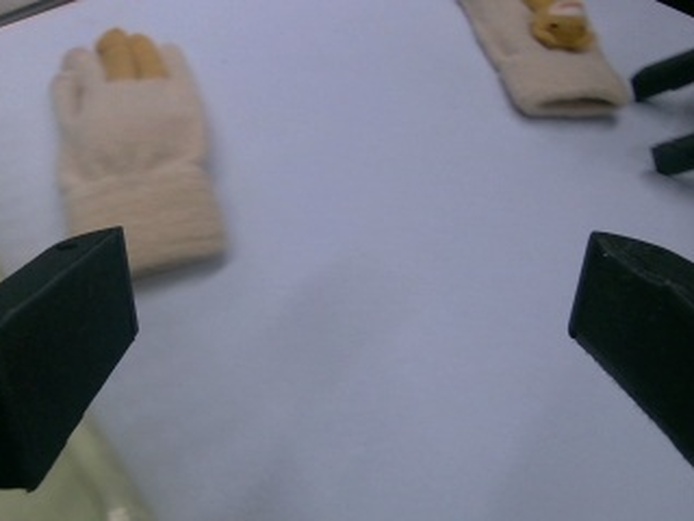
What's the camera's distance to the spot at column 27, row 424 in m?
0.058

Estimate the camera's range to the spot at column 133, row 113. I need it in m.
0.250

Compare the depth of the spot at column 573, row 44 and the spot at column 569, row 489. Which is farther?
spot at column 573, row 44

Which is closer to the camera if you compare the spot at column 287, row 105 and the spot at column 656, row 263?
spot at column 656, row 263

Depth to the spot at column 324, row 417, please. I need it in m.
0.202

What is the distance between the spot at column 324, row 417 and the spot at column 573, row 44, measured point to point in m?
0.326

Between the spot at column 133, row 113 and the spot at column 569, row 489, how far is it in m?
0.277

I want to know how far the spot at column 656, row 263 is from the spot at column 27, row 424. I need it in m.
0.090

